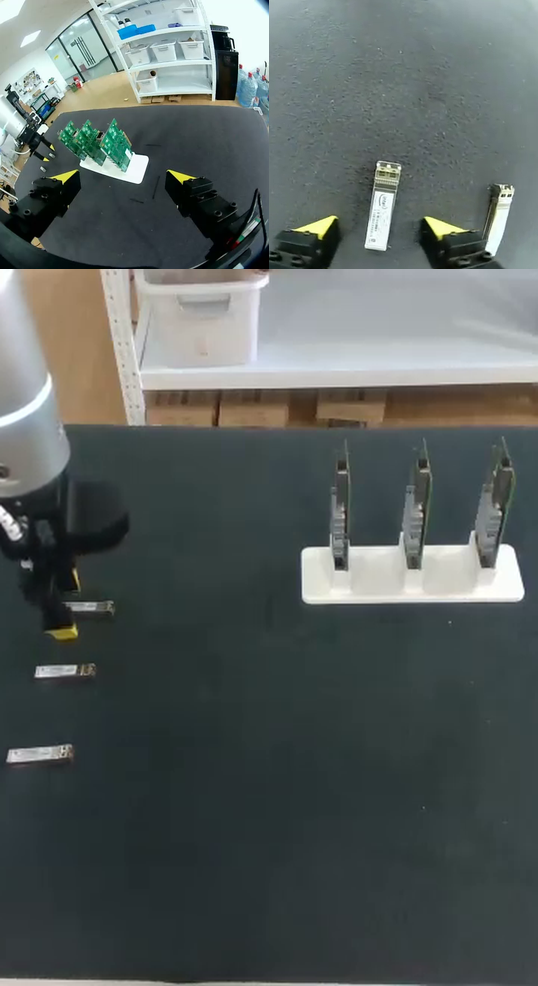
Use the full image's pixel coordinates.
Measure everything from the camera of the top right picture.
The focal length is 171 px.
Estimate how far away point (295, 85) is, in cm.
10.9
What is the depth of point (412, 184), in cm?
10.2
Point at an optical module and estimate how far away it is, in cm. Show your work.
Position in the image: (381, 216)
Edges: (371, 204), (393, 208)
Size in pixels = sqrt((393 - 371)^2 + (208 - 204)^2) = 22 px
True size: about 1.3 cm
Depth = focal length * true size / size in pixels = 171 * 1.3 / 22 = 10.1 cm
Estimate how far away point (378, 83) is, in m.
0.107
